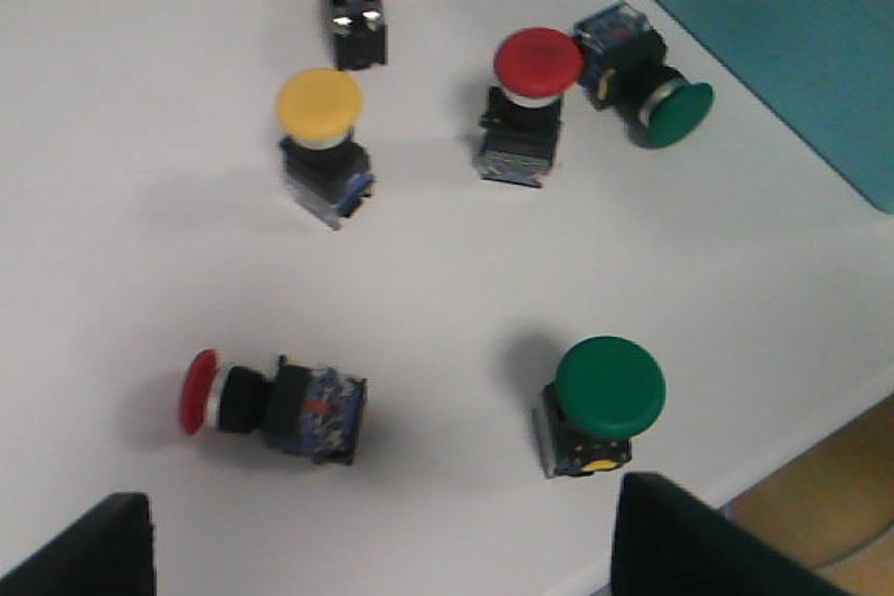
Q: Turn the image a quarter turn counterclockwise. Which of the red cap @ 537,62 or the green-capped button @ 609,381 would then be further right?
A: the green-capped button
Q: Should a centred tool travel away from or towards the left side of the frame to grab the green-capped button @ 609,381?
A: away from
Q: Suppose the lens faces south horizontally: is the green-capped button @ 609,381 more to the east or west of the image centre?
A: west
